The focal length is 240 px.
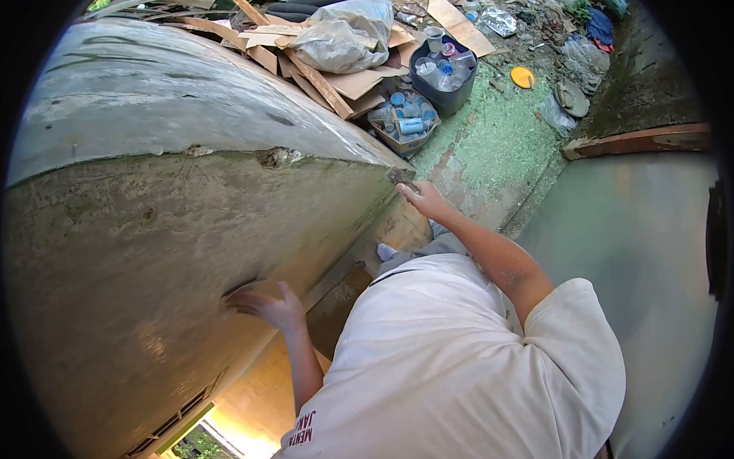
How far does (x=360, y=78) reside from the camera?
877 millimetres

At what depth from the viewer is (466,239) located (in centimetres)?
43.4

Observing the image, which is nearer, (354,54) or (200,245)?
(200,245)

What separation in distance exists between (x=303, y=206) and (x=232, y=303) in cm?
22.6

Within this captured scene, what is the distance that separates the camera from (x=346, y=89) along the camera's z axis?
0.857m

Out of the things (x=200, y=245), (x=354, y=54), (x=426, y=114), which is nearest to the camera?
(x=200, y=245)

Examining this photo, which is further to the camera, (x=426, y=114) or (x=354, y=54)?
(x=426, y=114)

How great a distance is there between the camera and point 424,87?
0.997 meters

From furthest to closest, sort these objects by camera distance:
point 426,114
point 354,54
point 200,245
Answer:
point 426,114 → point 354,54 → point 200,245

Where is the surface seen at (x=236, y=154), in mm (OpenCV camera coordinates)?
(-102, -60, 160)

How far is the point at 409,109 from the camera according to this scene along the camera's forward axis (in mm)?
1069

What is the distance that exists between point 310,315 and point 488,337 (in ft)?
4.080

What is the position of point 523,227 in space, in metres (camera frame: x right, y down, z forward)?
(0.874, -0.019, 1.115)

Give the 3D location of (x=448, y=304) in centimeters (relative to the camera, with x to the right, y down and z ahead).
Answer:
(11.3, 10.2, 30.3)

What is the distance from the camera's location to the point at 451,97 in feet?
3.188

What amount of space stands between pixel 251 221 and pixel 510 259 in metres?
0.389

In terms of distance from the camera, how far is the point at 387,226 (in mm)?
1420

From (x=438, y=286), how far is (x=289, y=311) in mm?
283

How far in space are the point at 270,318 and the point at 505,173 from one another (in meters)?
1.303

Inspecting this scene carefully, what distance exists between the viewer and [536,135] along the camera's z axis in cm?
101.4

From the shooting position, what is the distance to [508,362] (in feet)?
0.497

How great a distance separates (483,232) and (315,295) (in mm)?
1886
